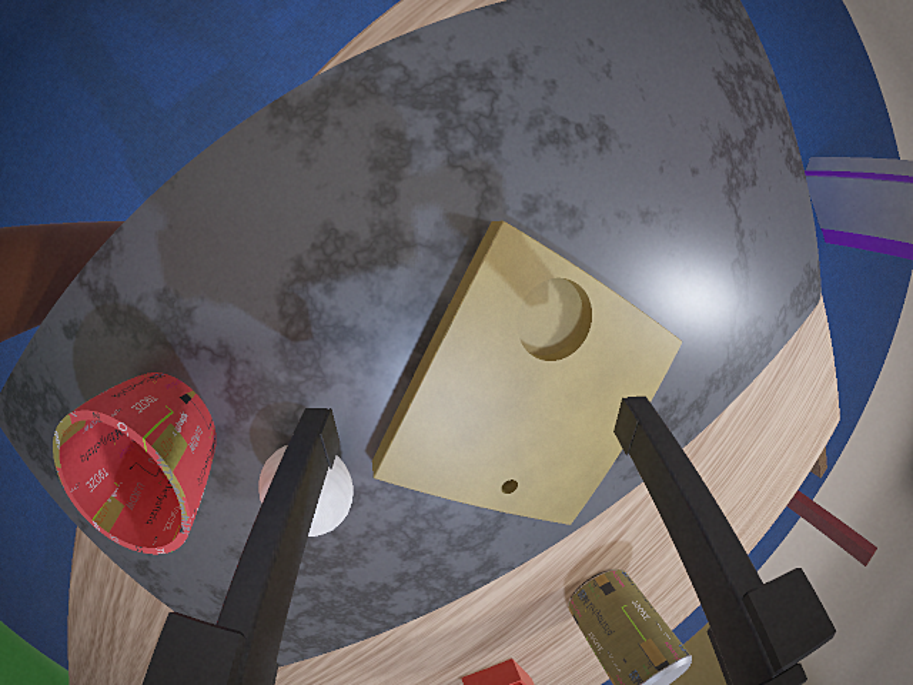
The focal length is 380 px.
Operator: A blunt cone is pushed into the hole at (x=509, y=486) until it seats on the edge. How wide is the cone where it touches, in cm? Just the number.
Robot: 1.1
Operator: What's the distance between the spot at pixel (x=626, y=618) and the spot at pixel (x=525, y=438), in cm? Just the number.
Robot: 20.4
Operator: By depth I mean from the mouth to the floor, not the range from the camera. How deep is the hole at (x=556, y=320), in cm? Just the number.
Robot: 1.0
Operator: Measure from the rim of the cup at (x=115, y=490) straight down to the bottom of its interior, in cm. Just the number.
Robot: 5.8
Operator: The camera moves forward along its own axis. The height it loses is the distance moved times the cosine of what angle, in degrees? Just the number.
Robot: 21
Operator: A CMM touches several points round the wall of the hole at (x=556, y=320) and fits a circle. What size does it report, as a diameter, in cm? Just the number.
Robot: 4.3
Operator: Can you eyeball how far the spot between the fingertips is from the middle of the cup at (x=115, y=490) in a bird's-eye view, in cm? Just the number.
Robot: 16.3
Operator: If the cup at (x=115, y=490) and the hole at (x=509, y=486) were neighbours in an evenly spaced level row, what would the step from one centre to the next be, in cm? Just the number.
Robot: 20.1
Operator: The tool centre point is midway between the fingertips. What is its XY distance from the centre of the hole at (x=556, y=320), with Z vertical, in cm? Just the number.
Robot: 6.0
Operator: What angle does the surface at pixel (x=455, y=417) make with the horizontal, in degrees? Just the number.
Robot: 0
